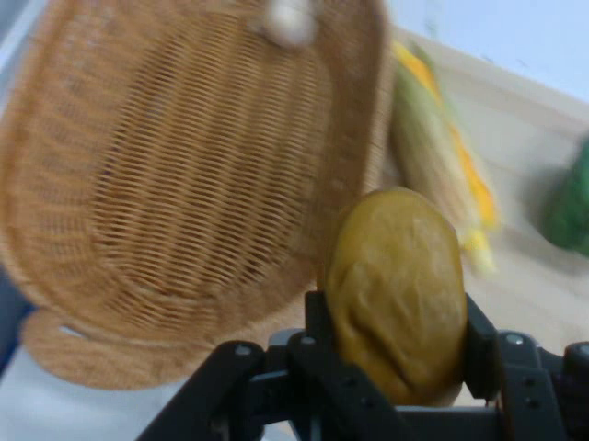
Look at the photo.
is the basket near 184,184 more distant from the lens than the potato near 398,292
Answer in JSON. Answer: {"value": true}
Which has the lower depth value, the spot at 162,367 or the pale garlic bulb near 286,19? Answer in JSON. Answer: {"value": "spot at 162,367"}
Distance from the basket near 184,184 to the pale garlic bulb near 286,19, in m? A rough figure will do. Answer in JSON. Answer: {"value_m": 0.16}
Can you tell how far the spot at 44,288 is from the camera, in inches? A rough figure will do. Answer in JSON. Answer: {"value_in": 15}
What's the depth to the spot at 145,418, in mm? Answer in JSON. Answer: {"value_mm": 374}
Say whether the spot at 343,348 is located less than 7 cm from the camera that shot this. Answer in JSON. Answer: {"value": false}
